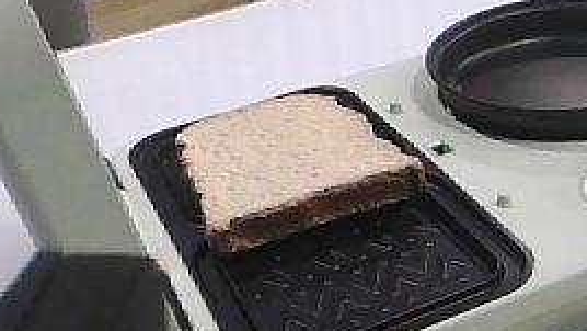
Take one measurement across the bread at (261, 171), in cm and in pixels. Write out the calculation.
Actual span ≈ 9.5 cm
Opposite edges: (198, 192), (375, 136)
Span in the image = √((375 - 198)² + (192 - 136)²) = 186 px
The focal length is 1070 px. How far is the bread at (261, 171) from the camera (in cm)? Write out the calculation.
Distance from the camera = focal length × actual span / span in the image = 1070 × 9.5 / 186 = 54.7 cm
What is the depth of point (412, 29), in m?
0.89
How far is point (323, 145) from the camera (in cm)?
55.2
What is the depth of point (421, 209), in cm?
52.7
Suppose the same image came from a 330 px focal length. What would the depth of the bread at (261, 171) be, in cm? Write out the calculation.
Distance from the camera = focal length × actual span / span in the image = 330 × 9.5 / 186 = 16.9 cm
